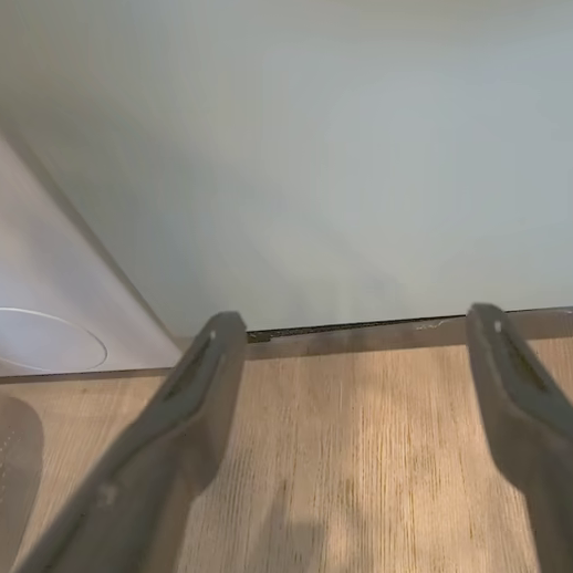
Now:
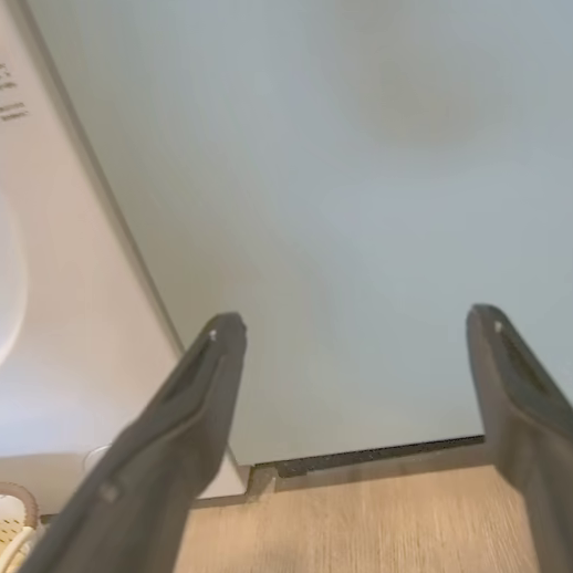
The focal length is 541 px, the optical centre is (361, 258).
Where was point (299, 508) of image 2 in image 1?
[259, 382]
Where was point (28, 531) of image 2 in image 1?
out of view
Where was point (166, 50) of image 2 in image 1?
out of view
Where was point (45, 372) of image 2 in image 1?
out of view
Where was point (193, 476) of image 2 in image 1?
on the gripper
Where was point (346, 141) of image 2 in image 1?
out of view
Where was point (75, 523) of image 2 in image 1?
on the gripper
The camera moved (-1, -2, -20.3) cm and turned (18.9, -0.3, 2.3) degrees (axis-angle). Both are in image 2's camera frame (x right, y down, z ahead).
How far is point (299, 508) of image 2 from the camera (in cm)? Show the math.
Same point in image 1: (259, 382)
Lens distortion: small
Corrected for the turn = (259, 382) rotated by (-18.9, 0.3, -2.3) degrees = (257, 598)
Shift in y = 598 − 508 = 90 px
Pixels from centre = 598 − 258 = 340 px
Depth = (focal length × move down − pixels from centre × move ahead) / shift = (541 × (-2) − 340 × (-20.3)) / 90 = (-1082 − (-6902)) / 90 = 5820 / 90 = 64.7 cm
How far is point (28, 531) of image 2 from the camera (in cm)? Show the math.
Same point in image 1: out of view, so can't triangulate
Estimated depth ≈ 49.1 cm
